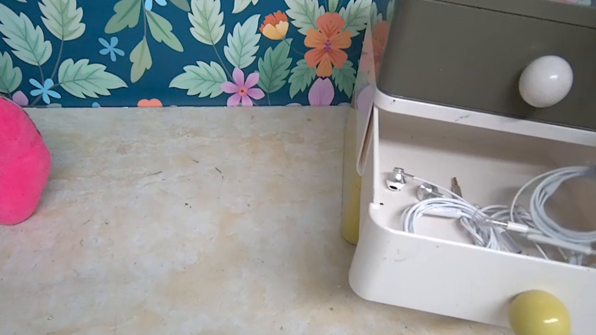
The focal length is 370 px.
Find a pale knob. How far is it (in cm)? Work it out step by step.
Position in the image: (547, 78)
Opposite edges: (535, 59), (556, 102)
Apparent size = √((556 − 535)² + (102 − 59)²) = 48 px
Real size ≈ 2.8 cm
Distance = focal length × real size / apparent size = 370 × 2.8 / 48 = 21.6 cm
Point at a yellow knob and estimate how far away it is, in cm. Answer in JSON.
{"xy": [539, 319], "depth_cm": 18.8}
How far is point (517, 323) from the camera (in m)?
0.197
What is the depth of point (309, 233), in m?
0.364
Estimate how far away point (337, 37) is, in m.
0.536
